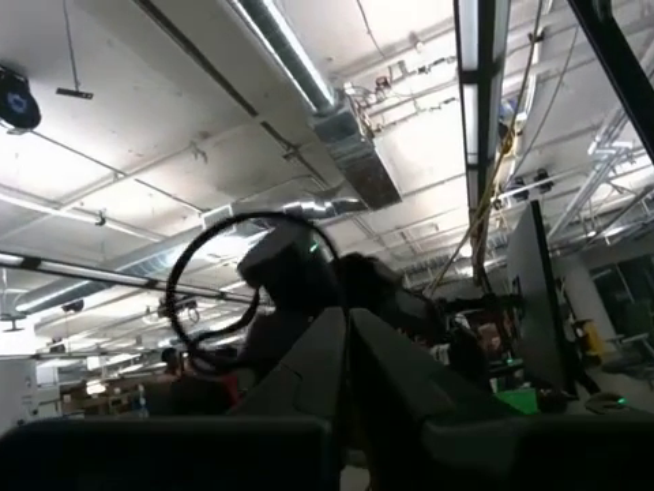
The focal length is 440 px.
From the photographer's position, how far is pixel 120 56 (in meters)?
2.401

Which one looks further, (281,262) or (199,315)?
(199,315)

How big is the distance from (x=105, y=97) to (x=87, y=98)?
0.330 ft

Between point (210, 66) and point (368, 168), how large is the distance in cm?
146.6

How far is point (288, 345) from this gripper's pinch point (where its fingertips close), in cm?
16.2

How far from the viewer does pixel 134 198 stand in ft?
12.172

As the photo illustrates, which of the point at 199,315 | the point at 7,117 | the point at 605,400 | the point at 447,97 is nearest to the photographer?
the point at 605,400

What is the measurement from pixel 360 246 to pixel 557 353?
4497 mm

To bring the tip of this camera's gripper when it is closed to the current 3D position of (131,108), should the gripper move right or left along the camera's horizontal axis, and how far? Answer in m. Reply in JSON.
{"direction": "left", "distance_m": 1.264}

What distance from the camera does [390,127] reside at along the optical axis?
11.508 feet

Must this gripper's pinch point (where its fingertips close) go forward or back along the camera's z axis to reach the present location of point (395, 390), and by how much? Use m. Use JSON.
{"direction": "back", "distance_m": 0.042}

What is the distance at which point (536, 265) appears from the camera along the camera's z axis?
3.475 ft

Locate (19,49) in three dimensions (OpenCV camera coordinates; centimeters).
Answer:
(-159.0, -101.2, 219.6)

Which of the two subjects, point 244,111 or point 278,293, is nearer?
point 278,293

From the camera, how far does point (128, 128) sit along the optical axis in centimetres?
294.3

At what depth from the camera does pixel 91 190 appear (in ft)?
11.316

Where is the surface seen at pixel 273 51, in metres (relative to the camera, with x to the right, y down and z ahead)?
(-0.276, -0.987, 2.237)

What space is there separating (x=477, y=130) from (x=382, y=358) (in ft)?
9.277

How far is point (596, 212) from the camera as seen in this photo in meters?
5.297

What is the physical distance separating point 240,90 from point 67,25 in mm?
1039

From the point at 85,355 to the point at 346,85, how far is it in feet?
14.272

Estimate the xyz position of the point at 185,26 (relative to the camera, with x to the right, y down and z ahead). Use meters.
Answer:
(-0.759, -1.174, 2.334)

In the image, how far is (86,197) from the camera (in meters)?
3.512

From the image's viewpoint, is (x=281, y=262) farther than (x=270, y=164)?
No

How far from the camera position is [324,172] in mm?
4076

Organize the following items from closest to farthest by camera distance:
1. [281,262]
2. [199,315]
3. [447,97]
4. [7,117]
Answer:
[281,262], [7,117], [447,97], [199,315]

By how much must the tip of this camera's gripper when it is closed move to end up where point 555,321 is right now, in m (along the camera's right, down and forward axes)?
(0.490, 0.145, 0.868)
